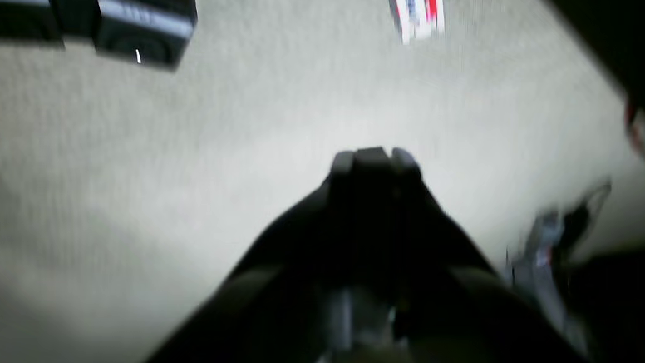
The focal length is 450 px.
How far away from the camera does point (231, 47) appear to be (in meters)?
0.598

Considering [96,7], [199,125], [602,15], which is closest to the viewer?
[602,15]

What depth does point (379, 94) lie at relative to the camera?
0.705 metres

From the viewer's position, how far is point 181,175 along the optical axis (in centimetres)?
77.0

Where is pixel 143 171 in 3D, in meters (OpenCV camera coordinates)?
(-0.280, -0.014, 0.747)

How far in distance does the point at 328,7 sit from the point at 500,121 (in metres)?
0.412

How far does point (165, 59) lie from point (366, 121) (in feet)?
1.080

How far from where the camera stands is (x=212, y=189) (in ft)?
2.660

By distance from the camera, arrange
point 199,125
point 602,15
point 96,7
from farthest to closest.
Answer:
point 199,125 → point 96,7 → point 602,15

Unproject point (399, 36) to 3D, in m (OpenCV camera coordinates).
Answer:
(0.108, -0.202, 0.627)

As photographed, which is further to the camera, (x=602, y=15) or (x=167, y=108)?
(x=167, y=108)

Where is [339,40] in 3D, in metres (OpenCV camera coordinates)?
(0.025, -0.190, 0.617)

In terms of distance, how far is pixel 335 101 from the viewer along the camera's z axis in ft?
2.301

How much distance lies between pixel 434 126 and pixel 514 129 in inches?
7.01

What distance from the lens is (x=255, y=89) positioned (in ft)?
2.151

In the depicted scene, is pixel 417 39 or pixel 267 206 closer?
pixel 417 39

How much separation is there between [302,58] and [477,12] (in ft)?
0.828

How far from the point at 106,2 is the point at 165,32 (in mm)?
60

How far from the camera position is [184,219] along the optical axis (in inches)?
34.08

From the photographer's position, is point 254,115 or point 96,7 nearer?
point 96,7

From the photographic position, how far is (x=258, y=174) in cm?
80.0

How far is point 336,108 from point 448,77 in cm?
18.4

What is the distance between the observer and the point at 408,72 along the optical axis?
2.230ft
